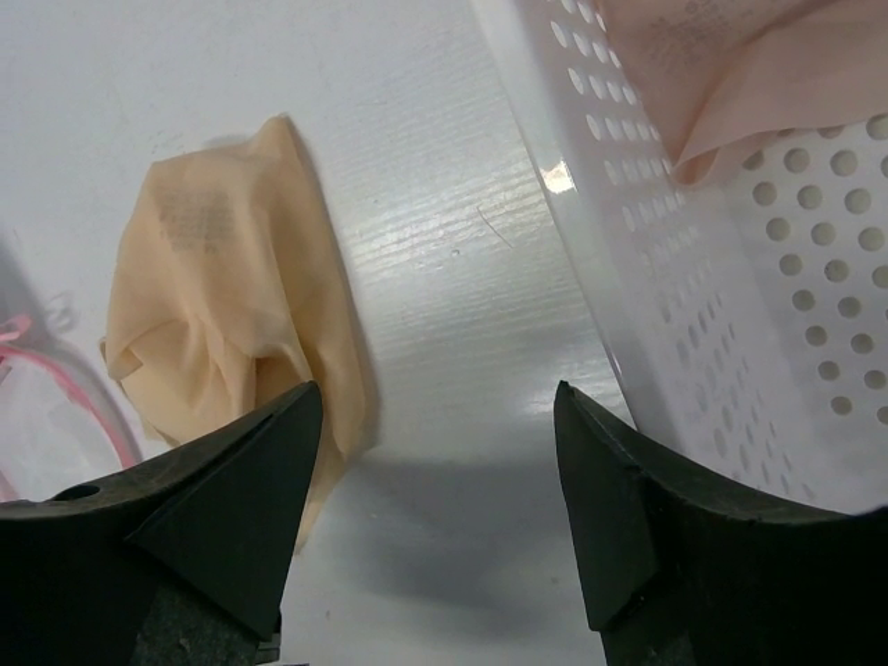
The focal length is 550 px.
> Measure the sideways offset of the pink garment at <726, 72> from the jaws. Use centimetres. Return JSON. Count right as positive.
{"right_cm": 8.5}
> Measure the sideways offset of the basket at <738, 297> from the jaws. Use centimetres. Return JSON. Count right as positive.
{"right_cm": 9.4}
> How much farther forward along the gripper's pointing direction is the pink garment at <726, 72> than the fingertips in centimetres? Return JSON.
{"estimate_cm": 8.0}
